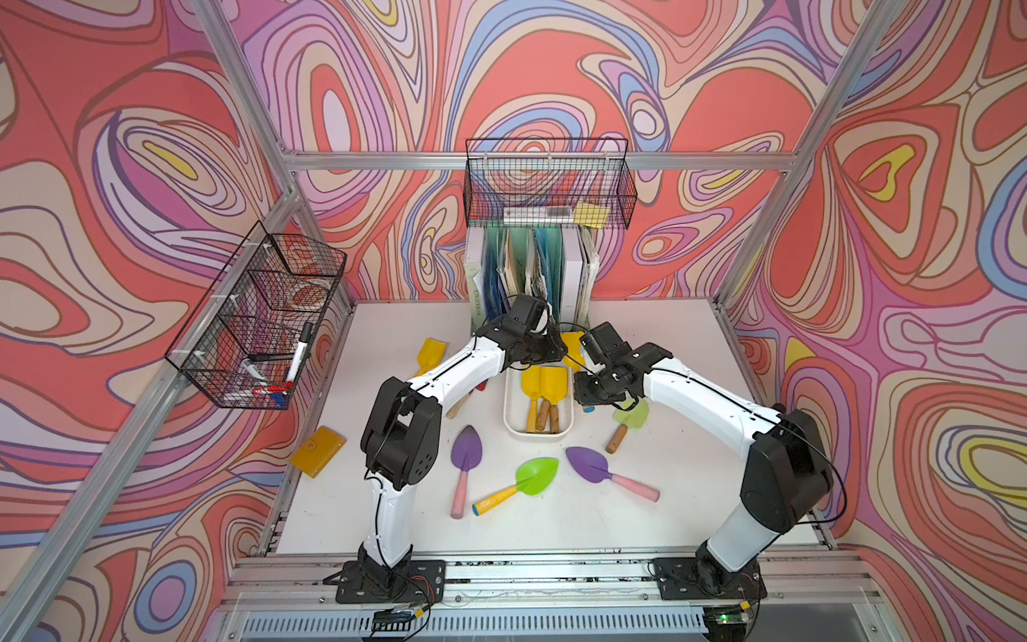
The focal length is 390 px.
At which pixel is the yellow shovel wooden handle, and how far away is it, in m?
(554, 415), 0.958 m
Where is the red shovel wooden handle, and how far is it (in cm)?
(452, 412), 94.4 cm
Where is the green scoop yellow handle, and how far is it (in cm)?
(534, 475), 88.0 cm
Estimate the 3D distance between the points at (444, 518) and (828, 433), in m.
0.842
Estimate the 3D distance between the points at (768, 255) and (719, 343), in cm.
26.5
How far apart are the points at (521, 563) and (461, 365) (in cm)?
45.6
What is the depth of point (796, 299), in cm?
93.4
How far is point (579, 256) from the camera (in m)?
0.956
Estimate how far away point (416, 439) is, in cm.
51.2
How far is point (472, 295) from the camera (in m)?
1.000
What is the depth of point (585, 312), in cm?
107.1
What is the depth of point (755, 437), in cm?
47.0
